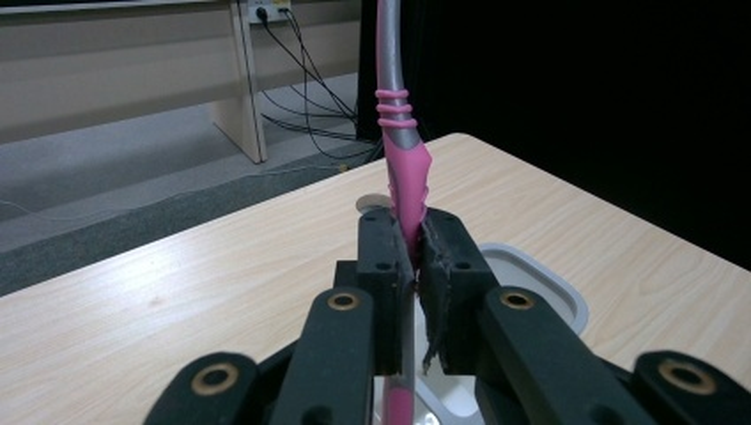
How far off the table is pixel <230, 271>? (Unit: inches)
about 0.0 inches
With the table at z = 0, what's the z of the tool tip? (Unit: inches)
about 8.1 inches
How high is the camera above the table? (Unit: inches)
about 11.0 inches
